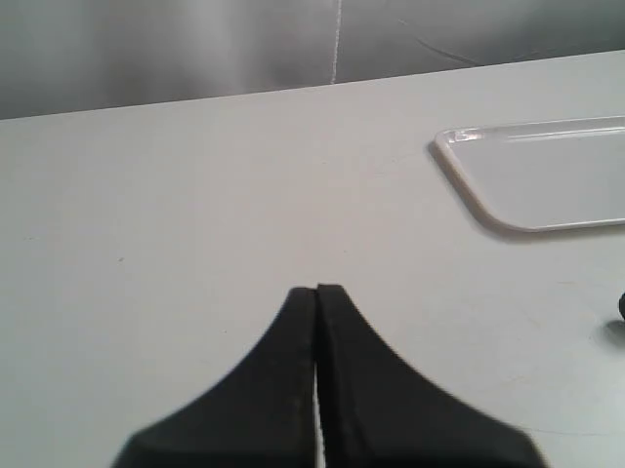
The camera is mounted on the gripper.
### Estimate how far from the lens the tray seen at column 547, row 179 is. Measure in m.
0.440 meters

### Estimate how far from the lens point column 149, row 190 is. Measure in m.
0.483 meters

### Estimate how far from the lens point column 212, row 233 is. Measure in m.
0.424 meters

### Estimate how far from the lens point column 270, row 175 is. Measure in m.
0.480 meters

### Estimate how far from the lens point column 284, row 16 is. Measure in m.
0.609 meters

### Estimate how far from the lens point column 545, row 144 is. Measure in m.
0.484 meters

